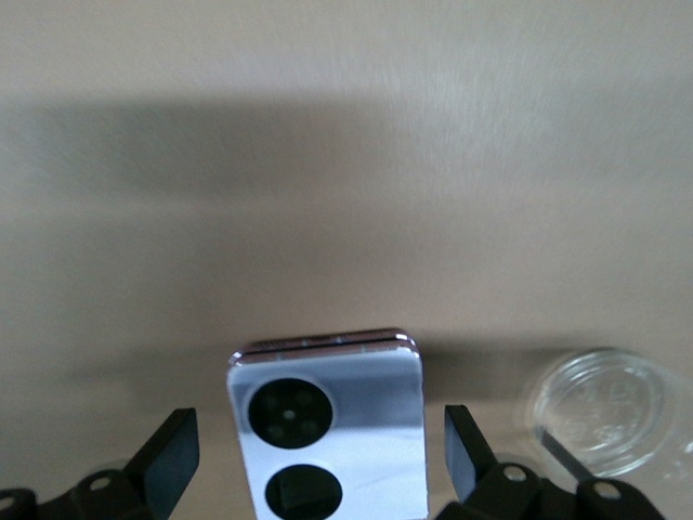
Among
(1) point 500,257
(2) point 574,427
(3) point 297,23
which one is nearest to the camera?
(3) point 297,23

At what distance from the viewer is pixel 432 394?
0.181m

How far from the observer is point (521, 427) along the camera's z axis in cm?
18.7

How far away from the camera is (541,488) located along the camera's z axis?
10.0 cm

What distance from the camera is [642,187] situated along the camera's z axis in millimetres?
157

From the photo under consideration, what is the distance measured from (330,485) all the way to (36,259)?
15.0cm

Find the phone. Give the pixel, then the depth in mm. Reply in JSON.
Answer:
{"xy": [330, 428], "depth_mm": 172}

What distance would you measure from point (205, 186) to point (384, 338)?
9.1 centimetres

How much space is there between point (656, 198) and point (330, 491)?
0.178 metres

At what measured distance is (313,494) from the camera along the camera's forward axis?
18.1cm

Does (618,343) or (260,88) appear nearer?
(260,88)

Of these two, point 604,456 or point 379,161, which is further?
point 604,456

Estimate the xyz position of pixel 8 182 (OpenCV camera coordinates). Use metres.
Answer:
(-0.124, -0.029, 0.151)

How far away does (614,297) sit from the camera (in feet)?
0.556

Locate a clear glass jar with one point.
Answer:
(598, 412)

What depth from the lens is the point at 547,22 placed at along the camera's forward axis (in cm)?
14.0

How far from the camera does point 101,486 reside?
0.332 feet

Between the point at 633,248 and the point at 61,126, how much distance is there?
0.219 meters

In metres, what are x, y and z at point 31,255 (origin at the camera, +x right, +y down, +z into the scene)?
(-0.121, -0.003, 0.159)
